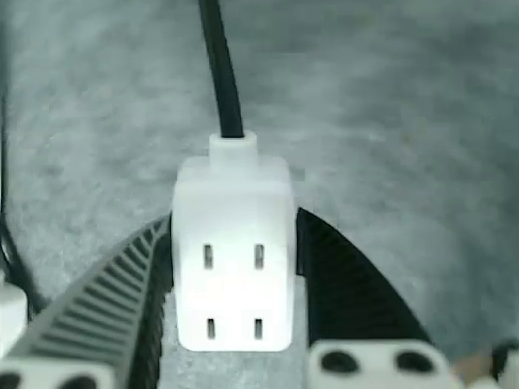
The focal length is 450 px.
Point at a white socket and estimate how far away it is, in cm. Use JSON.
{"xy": [230, 199], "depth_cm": 11.0}
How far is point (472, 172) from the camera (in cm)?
19.7
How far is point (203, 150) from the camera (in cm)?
19.0
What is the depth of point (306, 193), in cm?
20.1
